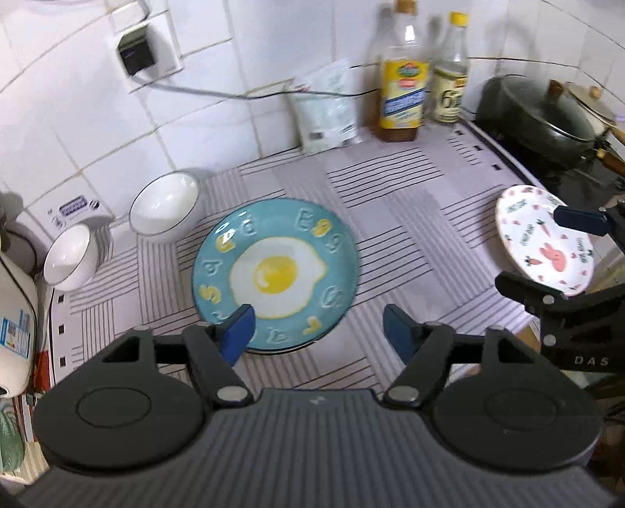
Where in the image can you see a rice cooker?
[15, 331]

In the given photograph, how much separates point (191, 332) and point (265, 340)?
21.0cm

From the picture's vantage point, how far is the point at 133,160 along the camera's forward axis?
1.270ft

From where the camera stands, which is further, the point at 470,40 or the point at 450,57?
the point at 470,40

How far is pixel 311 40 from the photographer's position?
1.189 ft

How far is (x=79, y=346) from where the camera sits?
0.312 meters

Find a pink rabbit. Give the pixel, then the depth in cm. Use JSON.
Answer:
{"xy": [556, 260], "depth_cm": 33.2}

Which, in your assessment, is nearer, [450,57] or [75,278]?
[75,278]

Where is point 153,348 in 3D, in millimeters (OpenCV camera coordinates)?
(-51, 33, 77)

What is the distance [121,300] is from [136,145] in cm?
23.6

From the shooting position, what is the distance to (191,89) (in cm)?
35.1

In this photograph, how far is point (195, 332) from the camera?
0.091 m

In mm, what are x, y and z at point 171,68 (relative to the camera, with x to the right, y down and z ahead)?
(-194, -233, 307)

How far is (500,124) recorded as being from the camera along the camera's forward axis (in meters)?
0.510

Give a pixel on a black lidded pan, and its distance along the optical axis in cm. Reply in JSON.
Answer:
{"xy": [539, 117], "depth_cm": 39.6}

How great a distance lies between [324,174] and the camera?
45.8cm

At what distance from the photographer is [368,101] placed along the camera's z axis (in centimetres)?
48.8

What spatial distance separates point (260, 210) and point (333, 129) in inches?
7.07

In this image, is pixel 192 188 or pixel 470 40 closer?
pixel 192 188

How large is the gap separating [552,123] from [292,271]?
546 mm
